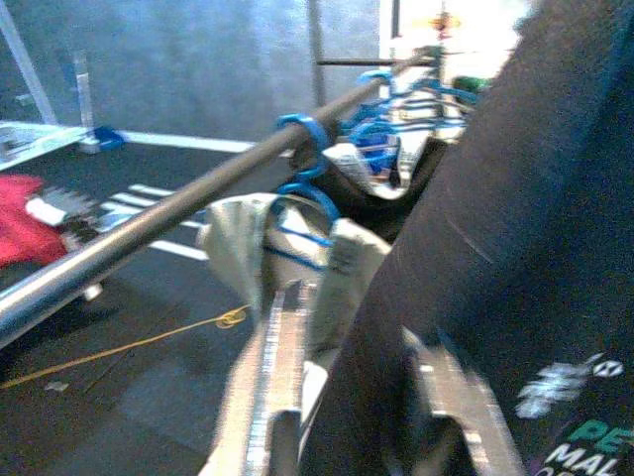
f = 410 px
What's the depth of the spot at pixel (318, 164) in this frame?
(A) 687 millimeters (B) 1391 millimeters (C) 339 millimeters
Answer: C
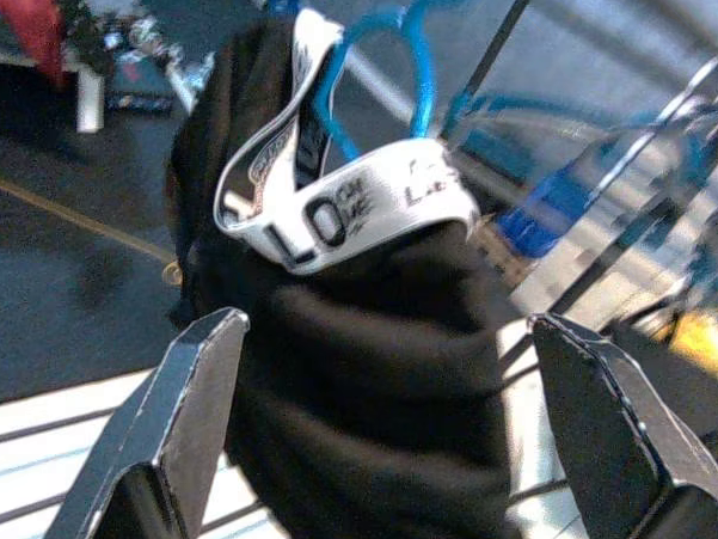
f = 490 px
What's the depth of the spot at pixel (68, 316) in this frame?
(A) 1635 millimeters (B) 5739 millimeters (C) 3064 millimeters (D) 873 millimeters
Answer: D
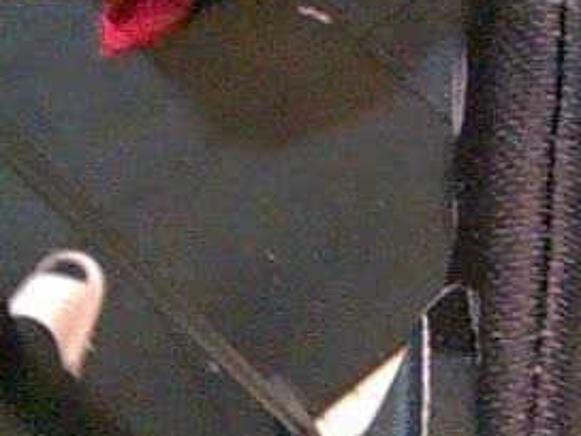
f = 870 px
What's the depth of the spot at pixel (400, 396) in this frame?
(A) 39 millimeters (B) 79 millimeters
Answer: B
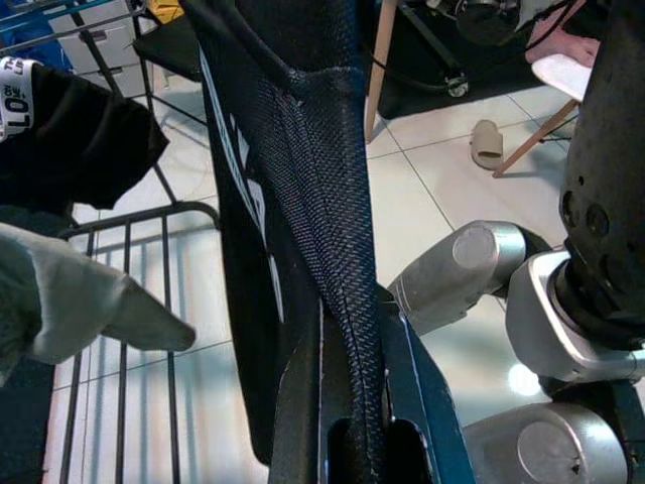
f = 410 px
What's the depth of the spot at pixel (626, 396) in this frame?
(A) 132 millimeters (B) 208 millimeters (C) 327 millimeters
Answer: C
